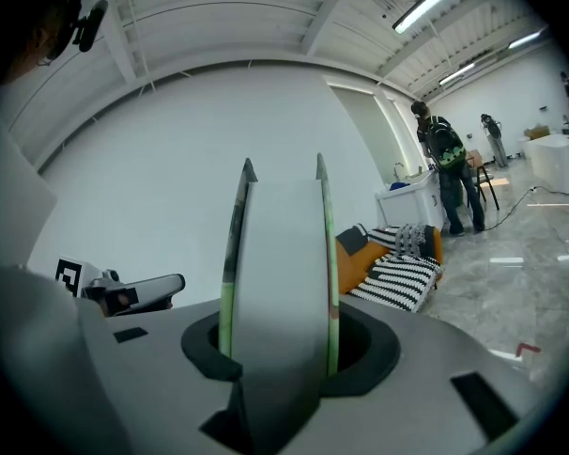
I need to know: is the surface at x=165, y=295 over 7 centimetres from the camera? Yes.
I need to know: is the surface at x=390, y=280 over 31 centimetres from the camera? Yes.
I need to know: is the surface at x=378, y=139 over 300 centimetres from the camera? No.
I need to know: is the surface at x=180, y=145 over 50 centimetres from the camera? Yes.
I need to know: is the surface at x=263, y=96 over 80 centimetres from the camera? Yes.
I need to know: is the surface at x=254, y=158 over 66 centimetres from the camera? Yes.
